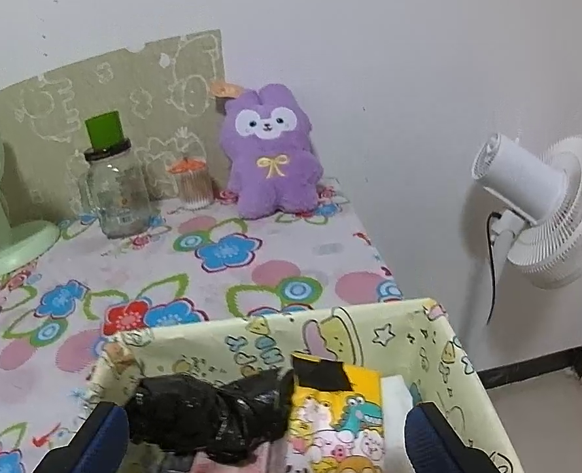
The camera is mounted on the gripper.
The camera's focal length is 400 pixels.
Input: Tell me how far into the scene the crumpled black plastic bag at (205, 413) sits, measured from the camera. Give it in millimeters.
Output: 174 millimeters or so.
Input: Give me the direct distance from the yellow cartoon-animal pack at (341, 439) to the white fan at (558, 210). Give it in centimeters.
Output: Around 59.7 centimeters.
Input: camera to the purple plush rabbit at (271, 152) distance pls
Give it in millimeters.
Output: The purple plush rabbit at (271, 152) sits about 569 millimeters away.
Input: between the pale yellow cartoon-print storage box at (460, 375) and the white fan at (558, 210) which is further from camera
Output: The white fan.
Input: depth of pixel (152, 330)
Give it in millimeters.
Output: About 216 millimeters.
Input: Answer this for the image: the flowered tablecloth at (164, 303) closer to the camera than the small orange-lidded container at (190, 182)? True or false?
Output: true
